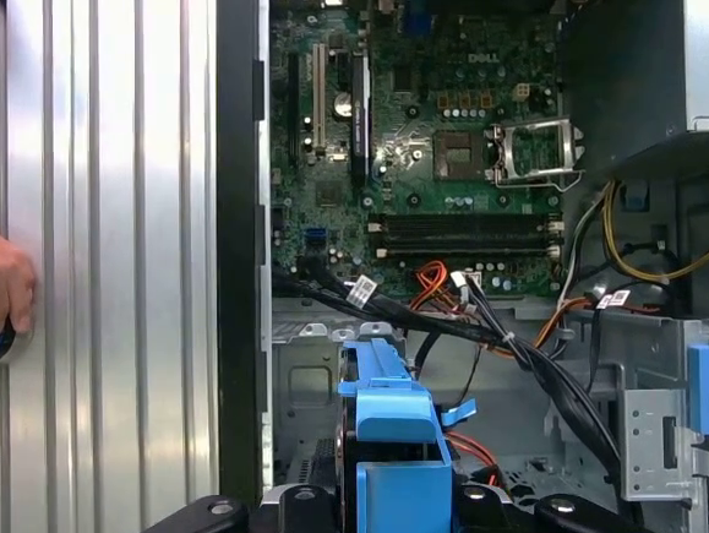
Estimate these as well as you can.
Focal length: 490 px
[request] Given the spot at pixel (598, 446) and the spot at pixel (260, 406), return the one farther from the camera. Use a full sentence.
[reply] As for the spot at pixel (598, 446) and the spot at pixel (260, 406), the farther away is the spot at pixel (598, 446).
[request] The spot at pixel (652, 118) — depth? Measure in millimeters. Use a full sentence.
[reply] Along the camera's viewing axis, the spot at pixel (652, 118) is 305mm out.
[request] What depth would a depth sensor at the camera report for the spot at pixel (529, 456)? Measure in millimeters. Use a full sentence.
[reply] The z-distance from the camera to the spot at pixel (529, 456) is 421mm.
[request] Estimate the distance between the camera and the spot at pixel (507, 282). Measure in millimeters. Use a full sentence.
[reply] Along the camera's viewing axis, the spot at pixel (507, 282) is 402mm out.
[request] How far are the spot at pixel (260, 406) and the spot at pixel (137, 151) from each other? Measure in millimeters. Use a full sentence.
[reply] The vector from the spot at pixel (260, 406) to the spot at pixel (137, 151) has a length of 285mm.
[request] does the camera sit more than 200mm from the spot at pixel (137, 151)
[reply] Yep.
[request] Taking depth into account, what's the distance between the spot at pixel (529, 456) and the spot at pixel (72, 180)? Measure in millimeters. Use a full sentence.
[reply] The distance from the spot at pixel (529, 456) to the spot at pixel (72, 180) is 466mm.
